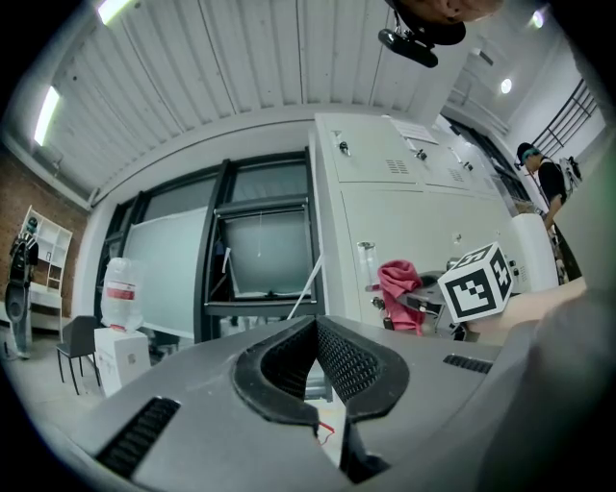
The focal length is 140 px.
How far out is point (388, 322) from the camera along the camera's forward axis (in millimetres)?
251

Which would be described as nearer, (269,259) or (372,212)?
(372,212)

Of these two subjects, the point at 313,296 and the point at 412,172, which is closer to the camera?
the point at 412,172

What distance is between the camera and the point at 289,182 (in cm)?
148.3

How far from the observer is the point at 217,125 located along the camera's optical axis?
1.152 m

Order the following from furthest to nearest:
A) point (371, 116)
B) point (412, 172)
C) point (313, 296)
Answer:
point (313, 296)
point (371, 116)
point (412, 172)

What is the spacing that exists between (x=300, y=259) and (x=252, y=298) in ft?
1.932

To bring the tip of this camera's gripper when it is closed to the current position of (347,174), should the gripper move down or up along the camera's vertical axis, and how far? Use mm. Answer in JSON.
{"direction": "up", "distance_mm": 255}

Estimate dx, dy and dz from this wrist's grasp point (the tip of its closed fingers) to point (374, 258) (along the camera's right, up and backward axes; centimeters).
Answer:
(13.0, 2.2, -19.4)

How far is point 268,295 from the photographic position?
1.260m

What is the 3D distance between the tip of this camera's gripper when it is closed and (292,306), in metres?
0.880

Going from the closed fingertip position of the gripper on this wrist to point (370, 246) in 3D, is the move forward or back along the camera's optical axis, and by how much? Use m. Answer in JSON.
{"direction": "forward", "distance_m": 0.203}

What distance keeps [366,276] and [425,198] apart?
310 millimetres

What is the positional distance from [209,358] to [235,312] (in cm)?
107.2

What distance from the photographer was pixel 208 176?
150.5cm

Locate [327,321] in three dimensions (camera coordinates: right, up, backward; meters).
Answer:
(0.011, -0.055, -0.096)

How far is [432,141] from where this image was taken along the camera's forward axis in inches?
18.08

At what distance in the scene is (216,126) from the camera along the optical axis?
115.1 cm

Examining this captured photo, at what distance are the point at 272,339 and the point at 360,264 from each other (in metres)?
0.261

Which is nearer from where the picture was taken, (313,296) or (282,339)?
(282,339)

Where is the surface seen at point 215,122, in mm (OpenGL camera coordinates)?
(-1079, 1367, -1156)

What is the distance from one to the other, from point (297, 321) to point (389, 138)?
0.666 metres

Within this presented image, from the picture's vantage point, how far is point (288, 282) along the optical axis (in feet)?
4.072

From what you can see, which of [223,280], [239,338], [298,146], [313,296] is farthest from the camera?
[298,146]

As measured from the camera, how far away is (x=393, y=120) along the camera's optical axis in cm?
50.9

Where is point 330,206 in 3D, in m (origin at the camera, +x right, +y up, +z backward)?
(0.048, 0.098, -0.362)

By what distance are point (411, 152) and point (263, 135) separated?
4.618 ft
